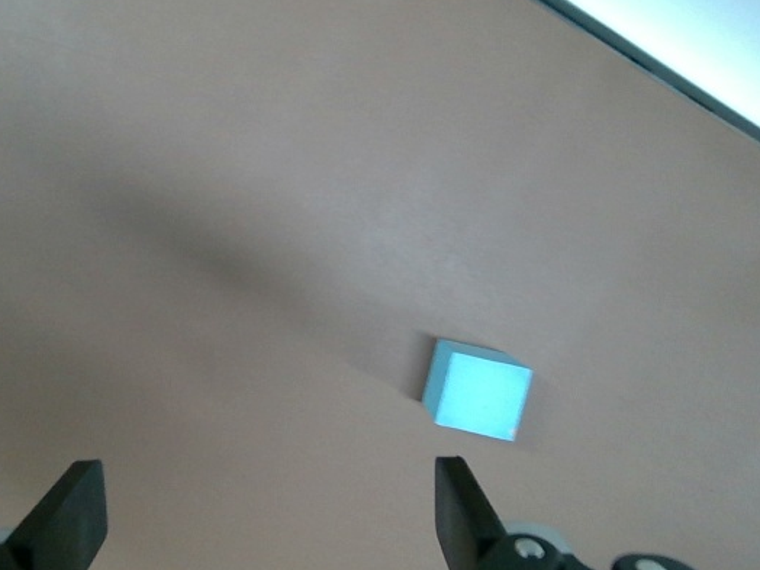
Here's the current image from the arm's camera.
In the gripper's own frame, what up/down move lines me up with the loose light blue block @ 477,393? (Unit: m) Shift 0.072 meters down.
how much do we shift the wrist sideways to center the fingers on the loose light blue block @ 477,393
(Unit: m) Estimate: 0.143 meters to the right.
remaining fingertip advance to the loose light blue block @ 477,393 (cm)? I'd say 25.8 centimeters.
